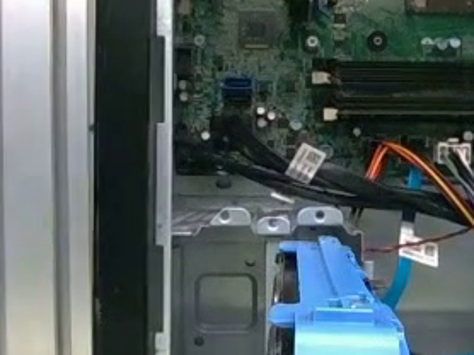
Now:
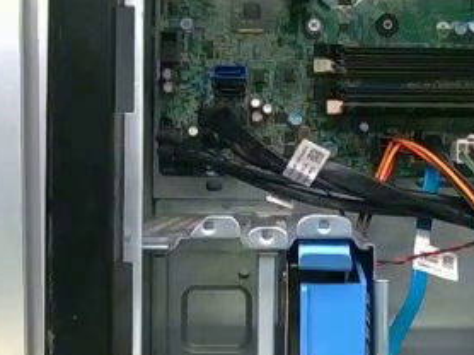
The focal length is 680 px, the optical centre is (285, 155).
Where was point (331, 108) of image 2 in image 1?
[327, 115]
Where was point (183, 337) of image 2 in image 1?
[196, 318]
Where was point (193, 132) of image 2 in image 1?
[205, 136]
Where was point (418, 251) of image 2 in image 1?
[403, 241]
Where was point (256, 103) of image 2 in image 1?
[261, 110]
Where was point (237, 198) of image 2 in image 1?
[244, 195]
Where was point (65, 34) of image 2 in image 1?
[109, 60]
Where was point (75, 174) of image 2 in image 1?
[118, 173]
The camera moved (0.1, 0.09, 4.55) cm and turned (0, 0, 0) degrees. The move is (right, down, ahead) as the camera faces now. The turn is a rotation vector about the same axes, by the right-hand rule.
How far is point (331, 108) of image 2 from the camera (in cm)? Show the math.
Match in image 1: (327, 115)
Lens distortion: small
Without the rotation = (327, 115) rotated by (0, 0, 0) degrees = (327, 115)
Shift in y = 115 - 108 = 7 px, too small to triangulate
Depth ~ 33.3 cm
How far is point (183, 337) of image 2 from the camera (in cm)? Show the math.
Match in image 1: (196, 318)
Lens distortion: small
Without the rotation = (196, 318) rotated by (0, 0, 0) degrees = (196, 318)
Shift in y = 318 - 337 = -19 px
Pixels from centre = 318 - 155 = 163 px
Depth = (focal length * move down - pixels from centre * move ahead) / shift = (680 * 0.09 - 163 * 4.55) / (-19) = (61.2 - 741.65) / (-19) = -680.45 / (-19) = 35.8 cm
